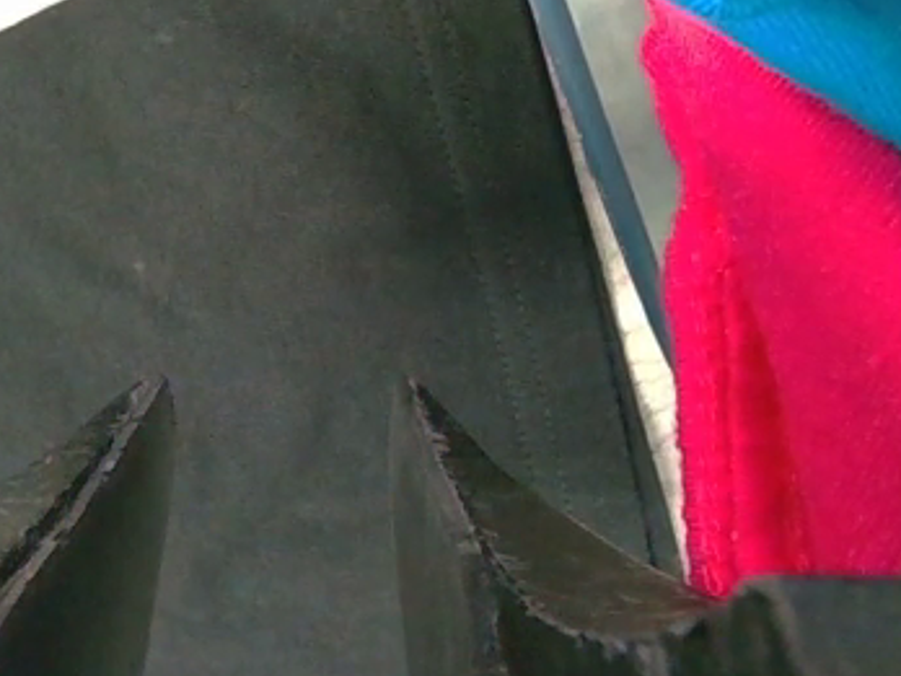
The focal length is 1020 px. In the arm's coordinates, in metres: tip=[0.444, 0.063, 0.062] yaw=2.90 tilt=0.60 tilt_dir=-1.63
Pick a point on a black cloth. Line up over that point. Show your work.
Black cloth: pixel (267, 174)
Spot straight below the gripper: (319, 304)
Error right in the picture ~ -0.010 m
Error up in the picture ~ 0.025 m
Picture right, in the arm's axes = (cos(yaw), sin(yaw)) = (cos(2.90), sin(2.90)) = (-0.971, 0.239)
Picture up, in the arm's axes = (-sin(yaw), cos(yaw)) = (-0.239, -0.971)
Move = error right * picture right + error up * picture up = -0.010 * (-0.971, 0.239) + 0.025 * (-0.239, -0.971) = (0.004, -0.027) m
Goal = tip + move = (0.444, 0.063) + (0.004, -0.027) = (0.448, 0.036) m
Distance to move = sqrt(0.004**2 + (-0.027)**2) = 0.027 m
Lined up already (within 0.02 m)? 0.027 >= 0.02, so no
